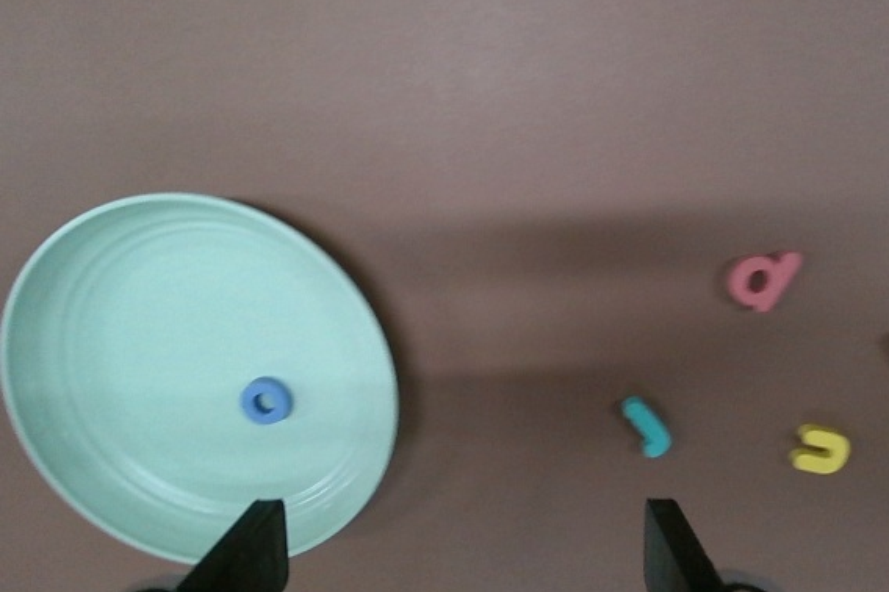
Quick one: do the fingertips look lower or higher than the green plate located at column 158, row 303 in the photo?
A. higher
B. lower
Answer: B. lower
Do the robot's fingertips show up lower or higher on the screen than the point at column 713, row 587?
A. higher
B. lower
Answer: A. higher
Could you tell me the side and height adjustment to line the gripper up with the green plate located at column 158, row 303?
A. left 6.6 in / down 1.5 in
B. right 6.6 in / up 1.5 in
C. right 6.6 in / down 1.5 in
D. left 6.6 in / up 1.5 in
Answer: D. left 6.6 in / up 1.5 in
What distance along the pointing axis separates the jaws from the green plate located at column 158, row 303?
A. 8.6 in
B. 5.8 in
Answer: B. 5.8 in
